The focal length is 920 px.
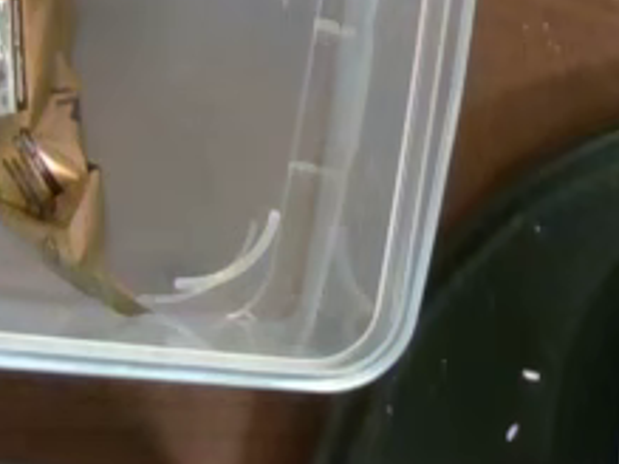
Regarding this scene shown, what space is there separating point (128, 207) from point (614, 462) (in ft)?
0.622

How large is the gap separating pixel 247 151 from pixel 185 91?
0.026m

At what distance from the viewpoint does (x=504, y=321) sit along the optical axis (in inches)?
12.55

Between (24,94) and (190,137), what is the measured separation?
54 mm

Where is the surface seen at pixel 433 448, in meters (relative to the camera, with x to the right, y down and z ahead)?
(0.042, 0.074, 0.312)

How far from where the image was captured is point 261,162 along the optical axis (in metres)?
0.308

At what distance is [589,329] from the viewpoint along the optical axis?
324mm

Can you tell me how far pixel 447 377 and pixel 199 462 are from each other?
0.085 metres

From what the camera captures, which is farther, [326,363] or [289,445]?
[289,445]

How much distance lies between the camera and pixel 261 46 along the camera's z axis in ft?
1.019

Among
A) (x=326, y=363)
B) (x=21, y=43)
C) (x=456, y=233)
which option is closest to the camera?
(x=326, y=363)

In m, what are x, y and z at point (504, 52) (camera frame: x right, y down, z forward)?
(0.070, -0.065, 0.329)

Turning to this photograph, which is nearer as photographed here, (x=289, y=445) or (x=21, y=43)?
(x=21, y=43)

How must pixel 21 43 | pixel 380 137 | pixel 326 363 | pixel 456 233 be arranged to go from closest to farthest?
pixel 326 363
pixel 21 43
pixel 380 137
pixel 456 233

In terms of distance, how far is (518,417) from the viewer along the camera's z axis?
317 mm

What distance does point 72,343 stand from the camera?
0.952 feet

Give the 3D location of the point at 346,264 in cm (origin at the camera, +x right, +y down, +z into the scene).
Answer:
(1.2, 1.0, 29.5)

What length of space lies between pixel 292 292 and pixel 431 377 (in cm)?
5.5

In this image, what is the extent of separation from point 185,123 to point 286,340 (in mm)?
75

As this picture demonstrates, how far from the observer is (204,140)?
30.5 cm

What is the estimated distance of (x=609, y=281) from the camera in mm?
327

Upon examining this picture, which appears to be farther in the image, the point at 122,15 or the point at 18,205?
the point at 122,15

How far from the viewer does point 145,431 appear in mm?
300
